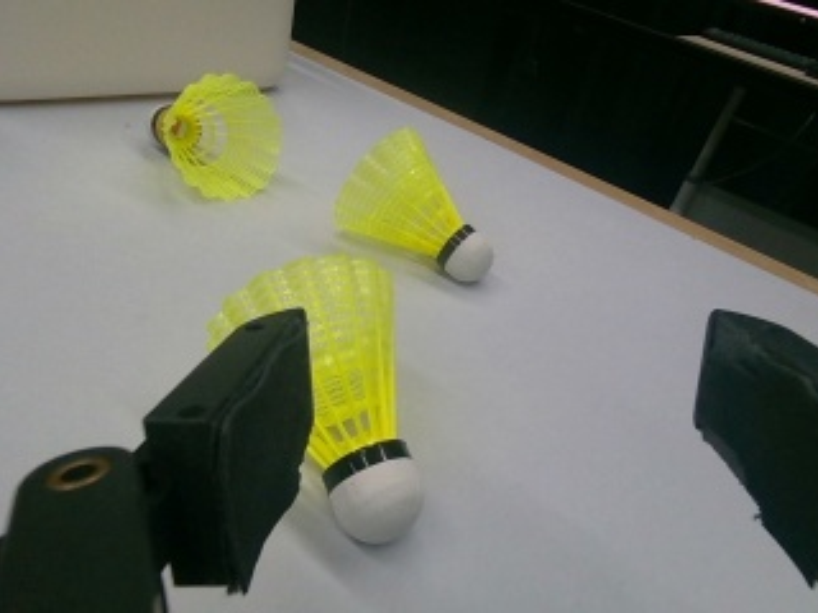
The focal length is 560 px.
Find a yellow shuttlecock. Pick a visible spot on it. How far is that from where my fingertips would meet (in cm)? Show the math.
Where the fingertips would meet: at (500, 338), depth ≈ 11.2 cm
Yellow shuttlecock: at (218, 126), depth ≈ 29.5 cm
Forward = object depth − fingertip depth = 29.5 − 11.2 = 18.3 cm
Right of the fingertips ≈ -13.6 cm
Down from the fingertips ≈ -10.3 cm
Distance = √(forward² + right² + down²) = √(18.3² + (-13.6)² + (-10.3)²) = 25.0 cm
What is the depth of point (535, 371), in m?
0.250
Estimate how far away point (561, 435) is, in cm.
22.1
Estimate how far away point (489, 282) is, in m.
0.304
